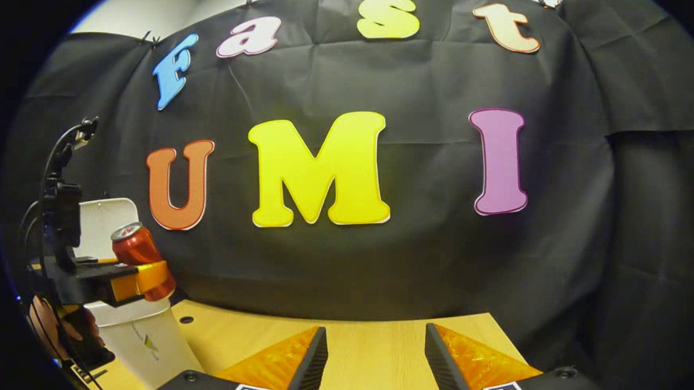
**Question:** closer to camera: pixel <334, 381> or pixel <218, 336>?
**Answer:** pixel <334, 381>

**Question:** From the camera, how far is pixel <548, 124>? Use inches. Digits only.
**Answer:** 21.3

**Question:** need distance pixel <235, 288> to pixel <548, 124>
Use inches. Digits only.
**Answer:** 43.4

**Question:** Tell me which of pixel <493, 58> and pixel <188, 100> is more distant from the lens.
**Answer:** pixel <188, 100>

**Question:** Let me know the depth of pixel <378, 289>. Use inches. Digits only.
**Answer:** 26.5

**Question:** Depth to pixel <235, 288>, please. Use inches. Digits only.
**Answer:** 28.1

